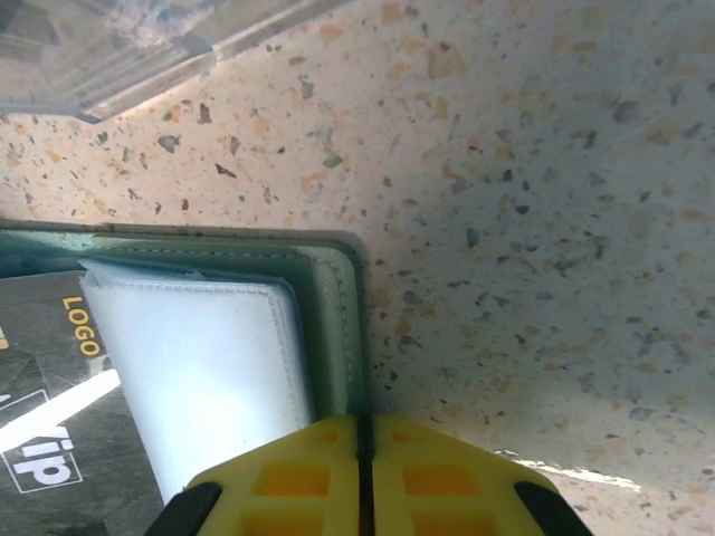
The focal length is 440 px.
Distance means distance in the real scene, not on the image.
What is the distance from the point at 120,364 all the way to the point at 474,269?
0.280 ft

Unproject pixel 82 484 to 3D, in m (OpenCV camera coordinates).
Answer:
(-0.079, 0.061, 0.124)

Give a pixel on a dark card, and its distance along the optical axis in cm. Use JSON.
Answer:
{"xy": [45, 391], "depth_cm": 11.1}

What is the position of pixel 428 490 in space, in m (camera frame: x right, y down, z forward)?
(0.010, 0.032, 0.064)

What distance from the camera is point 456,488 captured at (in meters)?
0.06

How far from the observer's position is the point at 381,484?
62 mm

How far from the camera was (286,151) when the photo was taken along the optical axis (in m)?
0.07

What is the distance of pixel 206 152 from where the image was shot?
0.08 m

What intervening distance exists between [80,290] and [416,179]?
80 mm

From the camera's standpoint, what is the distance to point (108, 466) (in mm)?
120

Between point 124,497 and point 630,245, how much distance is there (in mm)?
140

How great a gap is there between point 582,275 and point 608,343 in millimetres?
14

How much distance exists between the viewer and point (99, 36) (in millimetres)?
75

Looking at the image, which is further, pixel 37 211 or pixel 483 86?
pixel 37 211

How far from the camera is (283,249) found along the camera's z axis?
8.2cm

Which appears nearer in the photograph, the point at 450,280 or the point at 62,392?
the point at 450,280

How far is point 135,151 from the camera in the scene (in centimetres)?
8.3
